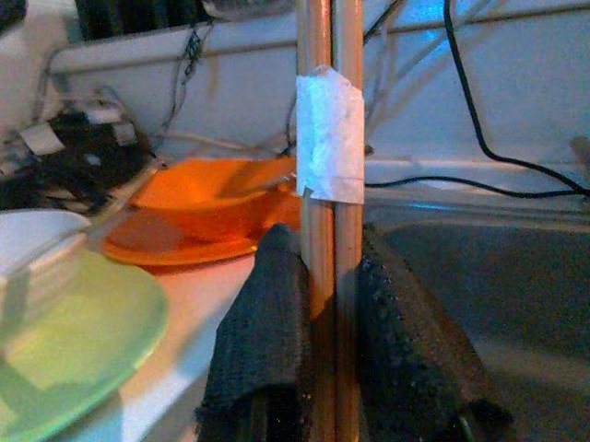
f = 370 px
Is the camera more than 0.9m away from the surface at (239, 181)?
[A] No
[B] Yes
=> A
Is the camera more than 0.2m away from the surface at (525, 179)?
[A] No
[B] Yes
=> B
Is the camera more than 0.8m away from the surface at (410, 103)?
[A] No
[B] Yes
=> A
Is the camera more than 0.14m away from the surface at (343, 319)?
[A] No
[B] Yes
=> A
Is the camera more than 0.67m away from the surface at (465, 227)?
[A] No
[B] Yes
=> A
